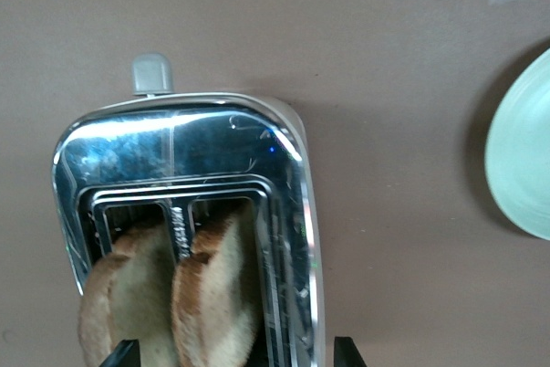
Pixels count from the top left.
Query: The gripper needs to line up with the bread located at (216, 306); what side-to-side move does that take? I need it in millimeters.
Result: 14mm to the left.
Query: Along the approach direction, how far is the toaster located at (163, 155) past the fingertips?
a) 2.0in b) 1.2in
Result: b
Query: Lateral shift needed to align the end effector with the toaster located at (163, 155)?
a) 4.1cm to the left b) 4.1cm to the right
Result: a
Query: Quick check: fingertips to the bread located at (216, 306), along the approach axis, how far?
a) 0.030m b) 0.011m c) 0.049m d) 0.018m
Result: a
